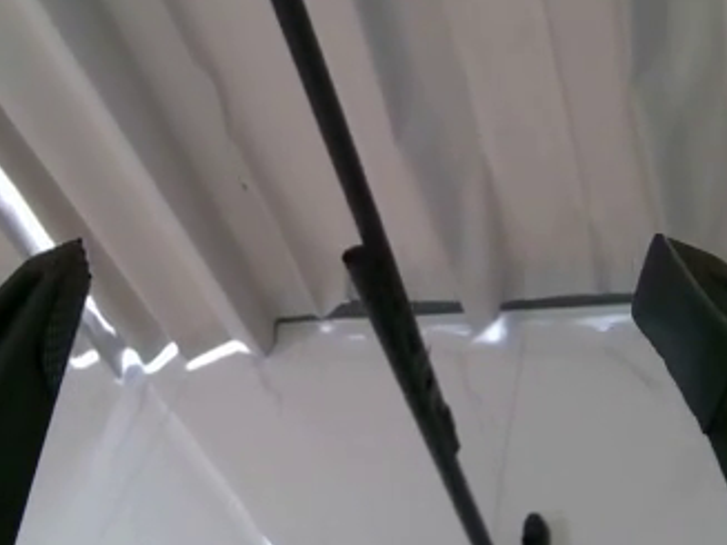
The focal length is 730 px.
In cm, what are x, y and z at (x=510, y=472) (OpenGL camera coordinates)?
(25.4, -35.2, -127.9)

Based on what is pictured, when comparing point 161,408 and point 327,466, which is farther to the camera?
point 161,408

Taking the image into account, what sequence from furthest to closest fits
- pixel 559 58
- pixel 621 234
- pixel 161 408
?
pixel 161 408, pixel 621 234, pixel 559 58

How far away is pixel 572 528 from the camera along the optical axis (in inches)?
46.00

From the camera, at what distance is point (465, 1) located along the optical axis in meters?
1.177

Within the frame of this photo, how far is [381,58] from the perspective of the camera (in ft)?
4.123

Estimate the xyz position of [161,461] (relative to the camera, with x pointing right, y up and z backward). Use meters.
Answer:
(-0.449, -0.419, -1.555)

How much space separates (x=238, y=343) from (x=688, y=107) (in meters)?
1.072

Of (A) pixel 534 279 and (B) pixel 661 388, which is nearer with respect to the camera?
(B) pixel 661 388

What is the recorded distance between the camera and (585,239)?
1.441 m

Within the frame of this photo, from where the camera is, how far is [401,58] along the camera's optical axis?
1263mm

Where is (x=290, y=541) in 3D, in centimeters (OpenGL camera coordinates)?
(-13.6, -49.4, -130.4)

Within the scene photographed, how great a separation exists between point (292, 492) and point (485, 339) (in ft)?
1.668

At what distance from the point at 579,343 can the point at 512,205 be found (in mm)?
300

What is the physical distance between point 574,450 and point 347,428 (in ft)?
1.443

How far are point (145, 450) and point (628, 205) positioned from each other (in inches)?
44.81

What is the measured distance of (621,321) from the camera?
1.450 meters

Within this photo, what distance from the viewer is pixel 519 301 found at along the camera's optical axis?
1.553m

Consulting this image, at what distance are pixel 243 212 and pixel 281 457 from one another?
1.740ft

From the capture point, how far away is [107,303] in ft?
5.625

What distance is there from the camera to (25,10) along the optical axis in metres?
1.235

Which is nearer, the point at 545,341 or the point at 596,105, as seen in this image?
the point at 596,105

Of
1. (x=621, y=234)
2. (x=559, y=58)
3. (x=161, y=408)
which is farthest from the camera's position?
(x=161, y=408)
